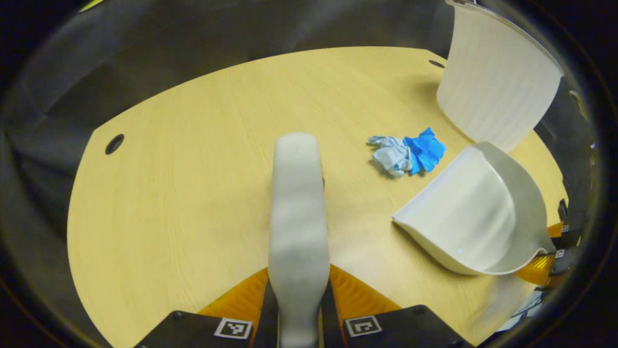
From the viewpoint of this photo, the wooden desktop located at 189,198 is 19.8 cm away.
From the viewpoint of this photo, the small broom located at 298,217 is 12.0 cm away.
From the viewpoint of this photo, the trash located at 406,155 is 20.6 cm away.
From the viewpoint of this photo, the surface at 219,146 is 24.3 cm away.
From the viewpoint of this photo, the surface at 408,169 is 21.1 cm away.
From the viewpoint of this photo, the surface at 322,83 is 33.2 cm away.
